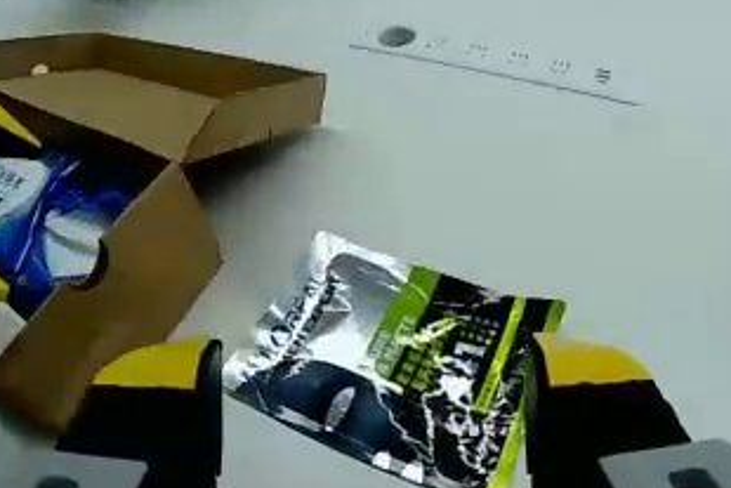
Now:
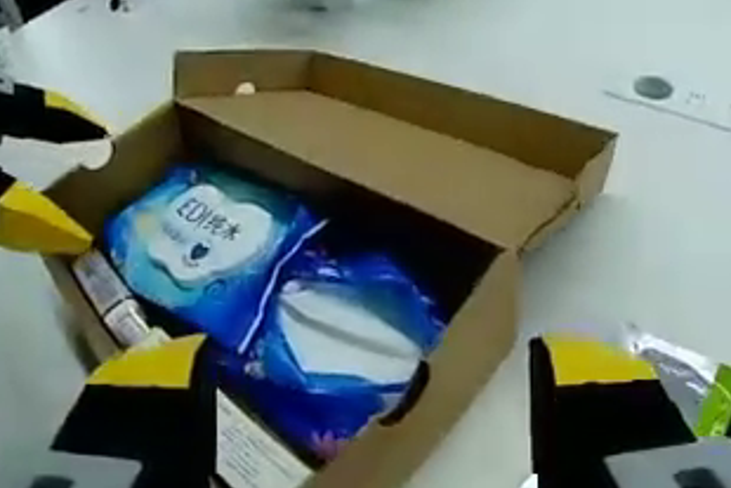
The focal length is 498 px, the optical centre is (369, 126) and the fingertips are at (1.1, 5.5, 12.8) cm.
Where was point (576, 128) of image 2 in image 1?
[270, 69]
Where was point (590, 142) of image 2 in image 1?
[276, 77]
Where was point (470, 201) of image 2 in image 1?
[165, 131]
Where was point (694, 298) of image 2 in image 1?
[400, 210]
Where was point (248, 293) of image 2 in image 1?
[24, 225]
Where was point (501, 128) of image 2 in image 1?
[201, 73]
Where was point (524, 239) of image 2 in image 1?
[185, 151]
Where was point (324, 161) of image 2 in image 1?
[81, 118]
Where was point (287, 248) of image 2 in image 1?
[49, 185]
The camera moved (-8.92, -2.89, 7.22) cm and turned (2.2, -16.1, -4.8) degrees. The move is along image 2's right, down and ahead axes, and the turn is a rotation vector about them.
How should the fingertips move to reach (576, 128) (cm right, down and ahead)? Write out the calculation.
Same point in image 1: (270, 69)
Lens distortion: too large to triangulate
Depth ~ 32.0 cm
Right of the camera ~ 14.2 cm
Down from the camera ~ 0.1 cm
From the fingertips = (right, down, depth) - fingertips = (14.2, 0.1, 32.0) - (1.1, 5.5, 12.8) = (13.1, -5.4, 19.2) cm
Would the fingertips close on that exact spot? no
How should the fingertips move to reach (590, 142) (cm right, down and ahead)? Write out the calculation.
Same point in image 1: (276, 77)
Lens distortion: too large to triangulate
Depth ~ 31.4 cm
Right of the camera ~ 15.0 cm
Down from the camera ~ 1.1 cm
From the fingertips = (right, down, depth) - fingertips = (15.0, 1.1, 31.4) - (1.1, 5.5, 12.8) = (13.9, -4.4, 18.6) cm
Would the fingertips close on that exact spot? no
